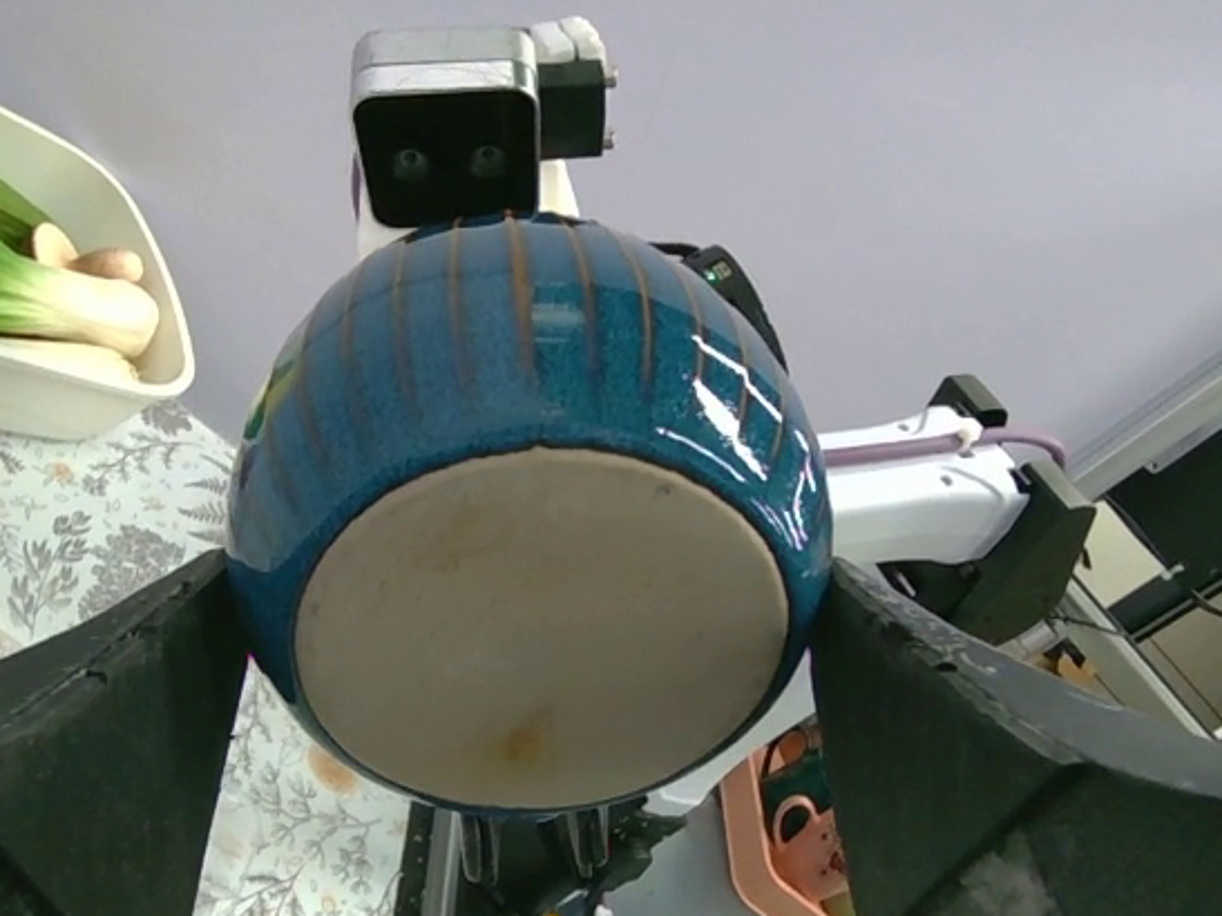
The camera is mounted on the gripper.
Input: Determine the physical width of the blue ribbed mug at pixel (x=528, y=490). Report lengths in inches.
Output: 3 in
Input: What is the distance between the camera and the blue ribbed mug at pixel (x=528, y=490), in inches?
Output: 4 in
